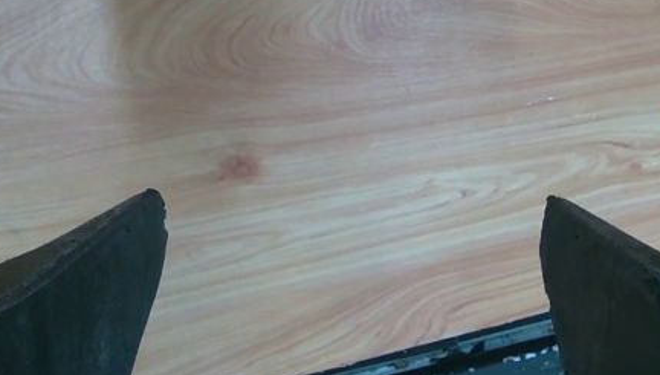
- What's the length of the vector from pixel (588, 13) to pixel (202, 58)?
A. 25.2 cm
B. 15.9 cm
C. 63.3 cm
D. 39.9 cm
- B
- Please tell me the depth of pixel (202, 58) as seen from the camera.
A. 9.6 cm
B. 24.3 cm
C. 15.3 cm
D. 6.1 cm
- B
- what depth is pixel (147, 161) at
A. 45.6 cm
B. 14.5 cm
C. 25.7 cm
- C
- For the log: distance between pixel (590, 39) and pixel (17, 43)?
A. 13.8 cm
B. 22.3 cm
- B
- Please give distance of pixel (46, 299) from pixel (372, 88).
A. 18.5 cm
B. 38.5 cm
C. 8.9 cm
D. 79.9 cm
- A
- Tell me the distance from the viewpoint to pixel (46, 299).
A. 9.4 cm
B. 3.2 cm
C. 5.5 cm
- A
